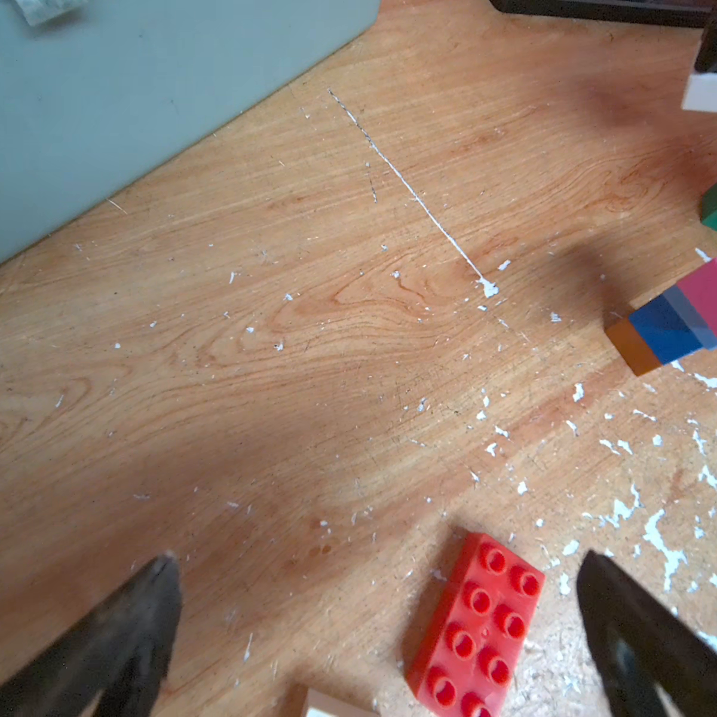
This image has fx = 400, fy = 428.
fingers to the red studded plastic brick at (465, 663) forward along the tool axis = 0.027 m
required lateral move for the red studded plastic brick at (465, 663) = right
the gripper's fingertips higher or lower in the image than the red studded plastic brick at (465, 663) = higher
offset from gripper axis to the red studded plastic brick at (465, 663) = right by 0.036 m, down by 0.089 m
